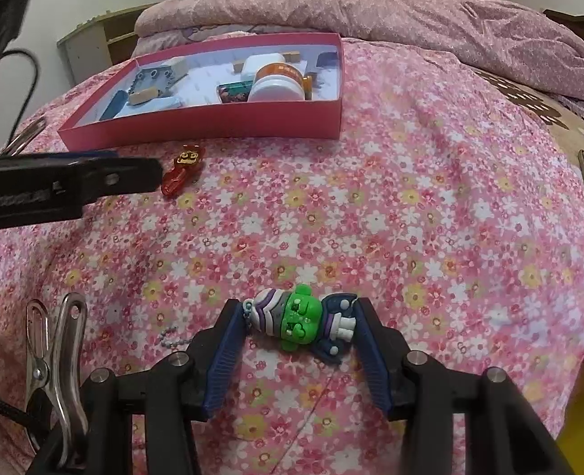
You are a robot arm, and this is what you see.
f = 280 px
Would the spot at pixel (127, 438) be farther from the viewpoint than the spot at pixel (151, 207)?
Options: No | Yes
No
What's the distance from my viewpoint to the spot at pixel (278, 10)?
Options: 36.6 cm | 56.2 cm | 132.8 cm | 86.4 cm
56.2 cm
How far does the spot at pixel (436, 112) lie from the point of view of this shot?
Options: 9.6 cm | 17.8 cm
17.8 cm
